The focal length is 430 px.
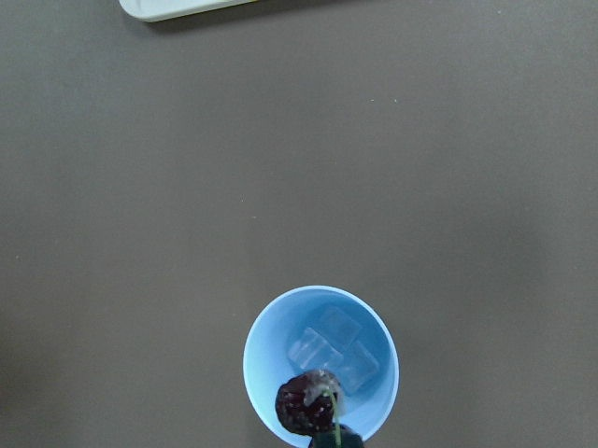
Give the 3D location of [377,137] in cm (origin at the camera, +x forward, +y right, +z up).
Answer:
(29.7, 5.3, 5.8)

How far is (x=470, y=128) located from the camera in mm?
281

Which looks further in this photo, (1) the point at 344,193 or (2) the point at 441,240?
(1) the point at 344,193

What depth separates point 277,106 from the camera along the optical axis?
0.321m

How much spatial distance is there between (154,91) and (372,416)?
0.291 metres

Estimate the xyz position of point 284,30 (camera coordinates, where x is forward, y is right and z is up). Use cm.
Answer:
(32.8, -1.2, 14.6)

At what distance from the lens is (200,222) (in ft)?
1.066

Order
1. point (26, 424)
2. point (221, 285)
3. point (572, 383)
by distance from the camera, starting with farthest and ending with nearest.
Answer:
point (26, 424), point (221, 285), point (572, 383)

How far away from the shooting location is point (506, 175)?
0.272 meters

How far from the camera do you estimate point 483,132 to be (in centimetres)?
27.9

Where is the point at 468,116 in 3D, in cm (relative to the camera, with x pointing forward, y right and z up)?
(28.3, 11.0, 7.0)

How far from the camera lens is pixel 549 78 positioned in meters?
0.272

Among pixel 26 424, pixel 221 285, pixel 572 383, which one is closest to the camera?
pixel 572 383

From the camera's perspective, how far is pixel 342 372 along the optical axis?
0.275 metres

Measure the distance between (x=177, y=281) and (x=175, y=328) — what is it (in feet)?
0.112

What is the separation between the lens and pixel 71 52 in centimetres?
38.2

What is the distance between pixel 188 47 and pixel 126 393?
0.274 metres

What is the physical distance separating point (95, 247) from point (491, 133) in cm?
30.5

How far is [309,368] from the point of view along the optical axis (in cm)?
27.6

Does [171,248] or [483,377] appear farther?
[171,248]

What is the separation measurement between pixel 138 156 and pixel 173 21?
0.116 m

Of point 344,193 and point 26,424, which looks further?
point 26,424

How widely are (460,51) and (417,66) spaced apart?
29mm
